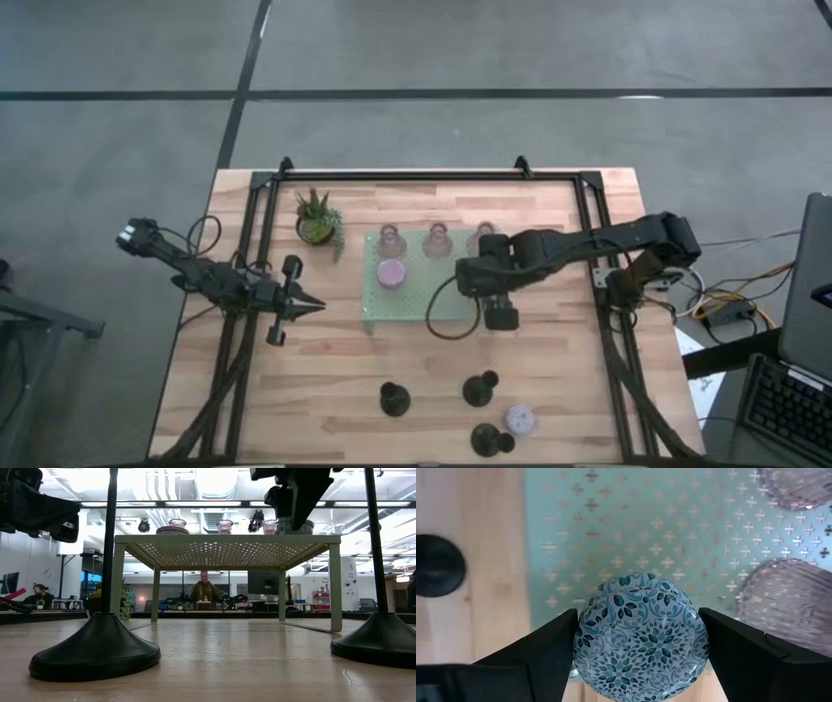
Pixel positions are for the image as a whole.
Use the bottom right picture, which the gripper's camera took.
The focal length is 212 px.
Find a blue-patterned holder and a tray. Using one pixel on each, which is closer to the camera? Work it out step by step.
Blue-patterned holder: at (639, 637), depth ≈ 8.9 cm
Tray: at (610, 526), depth ≈ 12.3 cm
Comparison: 8.9 < 12.3
Closer to the camera: blue-patterned holder
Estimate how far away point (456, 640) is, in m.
0.250
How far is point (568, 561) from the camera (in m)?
0.122
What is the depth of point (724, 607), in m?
0.146
